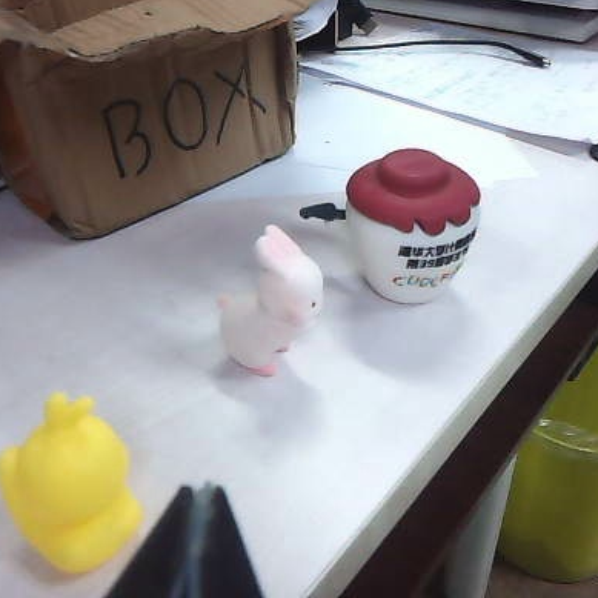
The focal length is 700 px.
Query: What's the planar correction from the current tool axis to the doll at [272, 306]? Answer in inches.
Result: You'd move 0.3 in right and 3.7 in down.
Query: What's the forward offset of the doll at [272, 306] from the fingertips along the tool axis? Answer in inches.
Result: Around 7.1 in to go.
